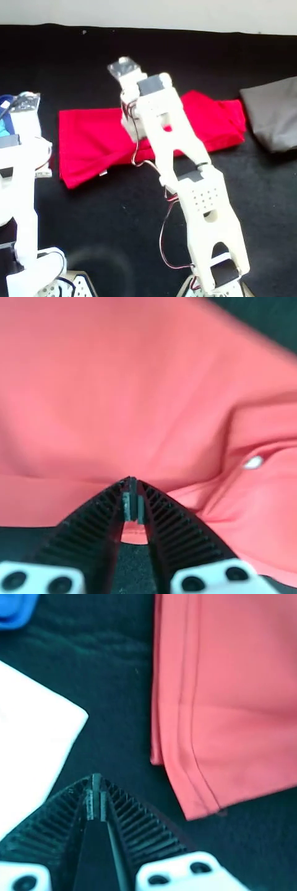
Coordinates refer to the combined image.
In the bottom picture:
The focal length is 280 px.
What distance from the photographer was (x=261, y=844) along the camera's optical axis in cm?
17.3

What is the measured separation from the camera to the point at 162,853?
8.1 cm

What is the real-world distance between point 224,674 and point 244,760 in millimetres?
47

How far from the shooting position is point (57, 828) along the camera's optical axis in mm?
87

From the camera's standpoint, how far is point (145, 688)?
146 mm

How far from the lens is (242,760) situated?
0.156 meters

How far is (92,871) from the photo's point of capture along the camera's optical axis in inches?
6.19

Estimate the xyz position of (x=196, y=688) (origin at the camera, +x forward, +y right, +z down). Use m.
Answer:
(0.142, 0.024, -0.027)

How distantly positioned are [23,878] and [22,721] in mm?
92

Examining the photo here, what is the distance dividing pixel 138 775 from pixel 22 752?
6.4 centimetres

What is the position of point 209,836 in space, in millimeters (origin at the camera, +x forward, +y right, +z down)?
(165, 34, 54)

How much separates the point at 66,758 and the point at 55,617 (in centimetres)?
7.1

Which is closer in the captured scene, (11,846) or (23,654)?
(11,846)

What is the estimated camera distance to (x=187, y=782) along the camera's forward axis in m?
0.146

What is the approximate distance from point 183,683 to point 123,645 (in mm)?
35

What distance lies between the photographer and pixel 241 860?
0.172 metres

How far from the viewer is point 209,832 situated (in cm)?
16.5

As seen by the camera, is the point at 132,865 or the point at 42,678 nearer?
the point at 132,865

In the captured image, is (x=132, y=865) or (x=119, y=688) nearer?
(x=132, y=865)

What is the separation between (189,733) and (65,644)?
0.251 ft

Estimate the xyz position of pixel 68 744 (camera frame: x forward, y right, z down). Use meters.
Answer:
(0.147, -0.043, 0.001)
